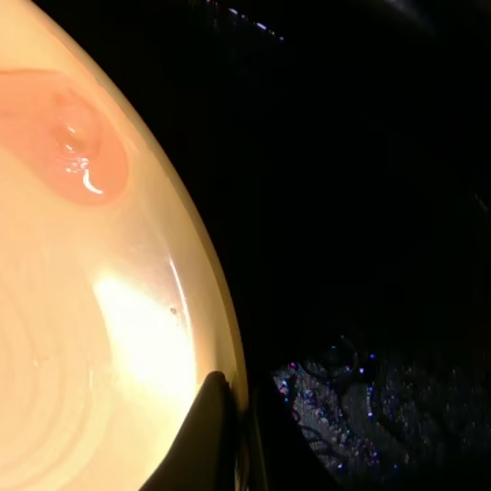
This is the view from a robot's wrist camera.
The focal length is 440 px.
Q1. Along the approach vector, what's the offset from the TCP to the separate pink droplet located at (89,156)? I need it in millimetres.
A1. 16 mm ahead.

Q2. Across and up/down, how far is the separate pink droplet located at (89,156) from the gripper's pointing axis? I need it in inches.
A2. Go 1.1 in to the left and 2.0 in up.

